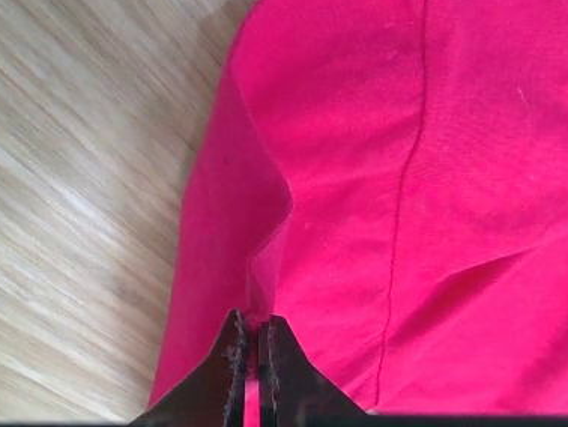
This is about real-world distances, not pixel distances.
Input: Find the distance between pixel <392, 2> and pixel <263, 0>. A rough figure will do. Write numbers in words.
Output: Four centimetres.
Input: Find the distance between pixel <77, 30> and pixel <6, 146>. A rough figure will do. Write numbers in words.
Output: Four centimetres.
Input: Find the distance between pixel <438, 93> and pixel <263, 197>. A rough figure will do. Write numbers in words.
Output: Seven centimetres.
Input: is the camera less than 29 centimetres away from pixel <438, 93>
Return a boolean.
Output: True
Input: So how far away from us is pixel <263, 197> in this picture? A rough figure will do. Write numbers in words.
Output: Seventeen centimetres.
Input: Depth to pixel <263, 0>, please. A rough figure will do. Write numbers in words.
Output: Seventeen centimetres.
